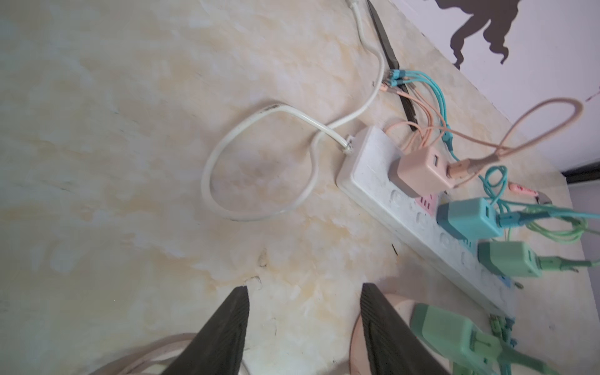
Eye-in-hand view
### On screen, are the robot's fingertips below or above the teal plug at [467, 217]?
below

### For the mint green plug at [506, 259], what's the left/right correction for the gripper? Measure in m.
0.238 m right

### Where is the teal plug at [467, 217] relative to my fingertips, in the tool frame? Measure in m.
0.173 m right; 0.044 m down; 0.117 m forward

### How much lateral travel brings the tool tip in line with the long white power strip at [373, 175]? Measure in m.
0.074 m right

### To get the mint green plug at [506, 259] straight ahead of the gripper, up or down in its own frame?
down

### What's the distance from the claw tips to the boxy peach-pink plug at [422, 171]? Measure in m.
0.160 m

